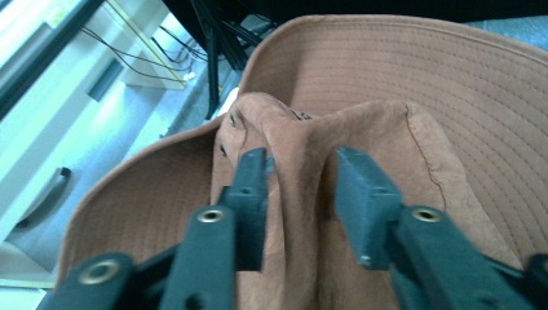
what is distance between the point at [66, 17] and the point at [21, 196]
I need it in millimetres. 759 millimetres
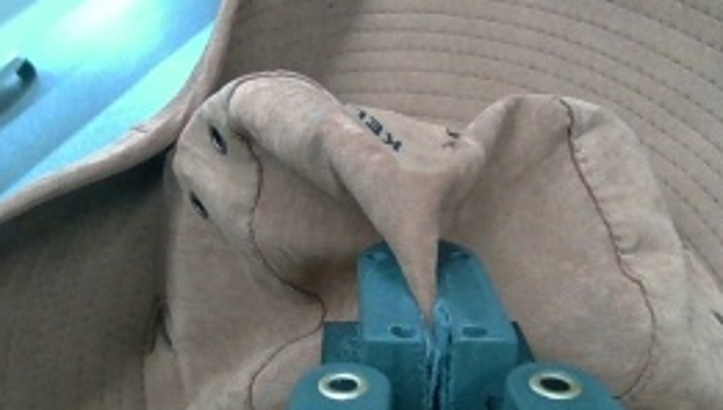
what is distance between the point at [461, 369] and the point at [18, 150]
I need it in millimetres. 1791 millimetres
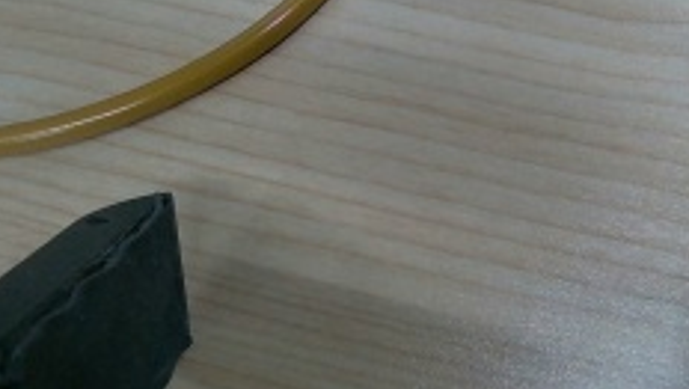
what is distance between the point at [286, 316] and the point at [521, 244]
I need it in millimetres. 42 millimetres
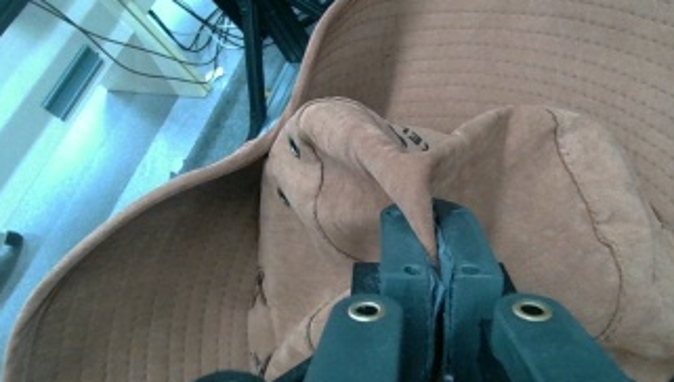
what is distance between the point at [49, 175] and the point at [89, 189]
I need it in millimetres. 252 millimetres
